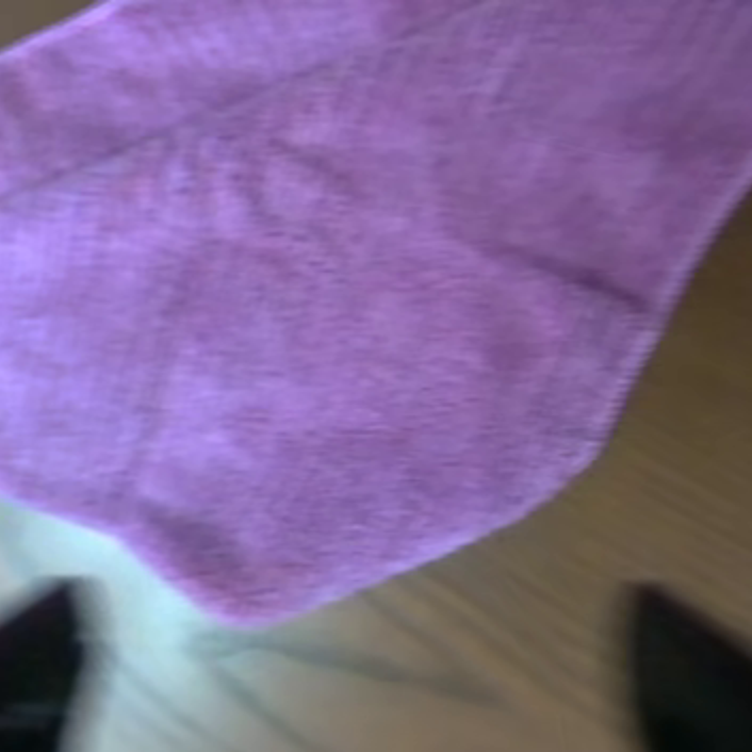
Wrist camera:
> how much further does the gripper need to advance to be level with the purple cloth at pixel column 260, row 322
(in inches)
6 inches
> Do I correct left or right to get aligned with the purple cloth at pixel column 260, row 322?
Left
